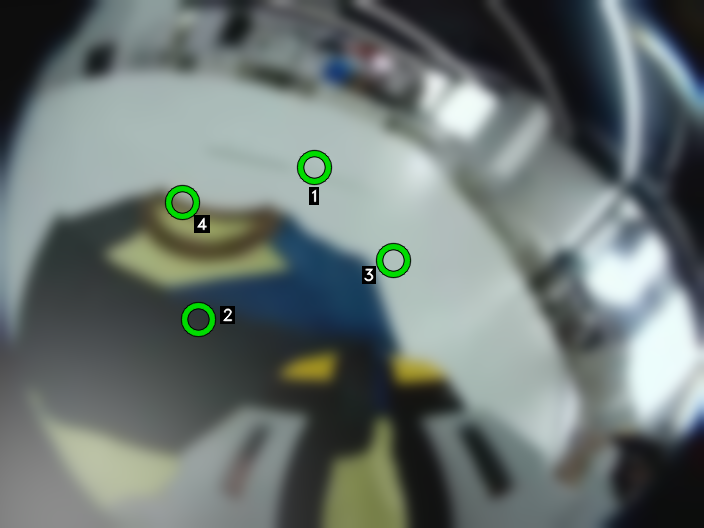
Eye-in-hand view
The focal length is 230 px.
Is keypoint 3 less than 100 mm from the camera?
no
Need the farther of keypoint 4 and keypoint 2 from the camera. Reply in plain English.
Checking keypoint 4 against keypoint 2, the farther from the camera turns out to be keypoint 4.
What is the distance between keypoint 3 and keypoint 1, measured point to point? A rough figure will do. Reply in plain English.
The direct distance between keypoint 3 and keypoint 1 works out to 192 mm.
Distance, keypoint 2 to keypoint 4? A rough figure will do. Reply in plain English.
Keypoint 2 and keypoint 4 sit about 122 mm from each other.
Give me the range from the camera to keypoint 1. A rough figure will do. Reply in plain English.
Keypoint 1 is at a depth of 342 mm.
